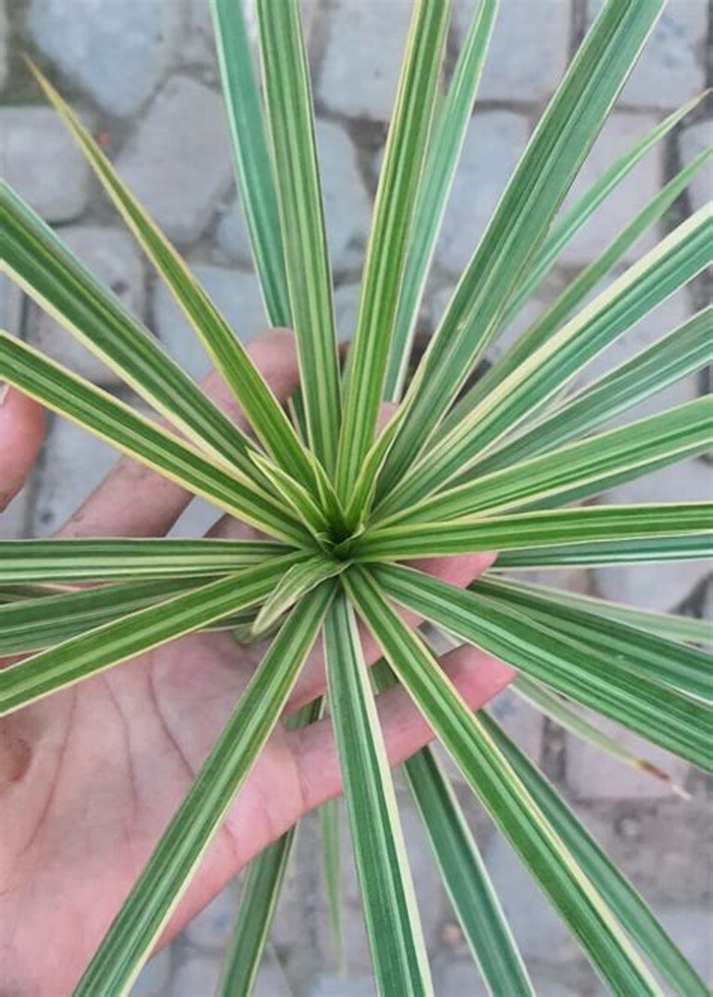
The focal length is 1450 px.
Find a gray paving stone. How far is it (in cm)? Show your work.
Position in the image: (179, 158)
Edges: (175, 241), (184, 75)
Size in pixels = √((184 − 175)² + (241 − 75)²) = 166 px
Real size ≈ 10.0 cm
Depth = focal length × real size / size in pixels = 1450 × 10.0 / 166 = 87.3 cm
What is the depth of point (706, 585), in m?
0.88
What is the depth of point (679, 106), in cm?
90.0
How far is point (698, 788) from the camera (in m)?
0.87
